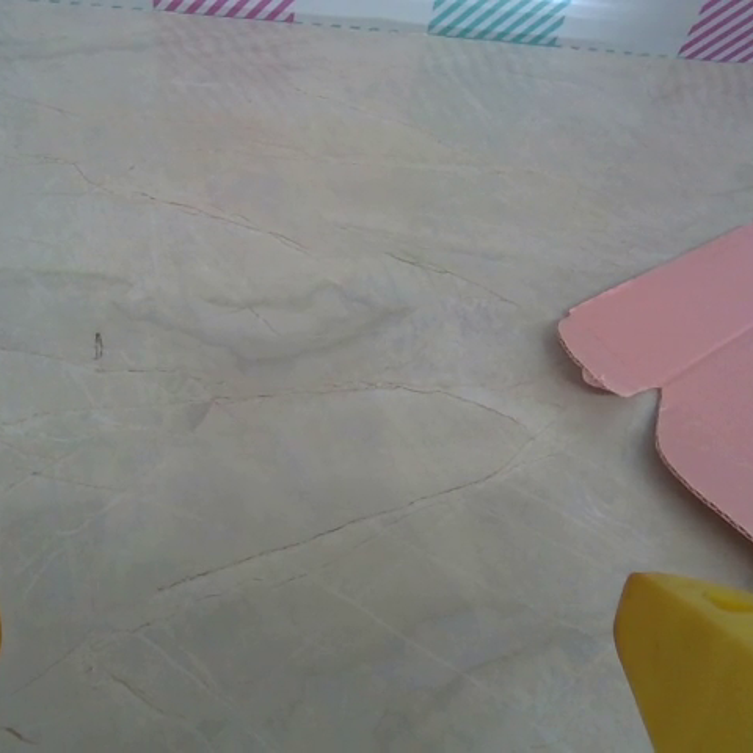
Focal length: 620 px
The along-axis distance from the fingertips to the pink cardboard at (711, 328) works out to 14.6 cm.
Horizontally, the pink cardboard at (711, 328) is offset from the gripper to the right.
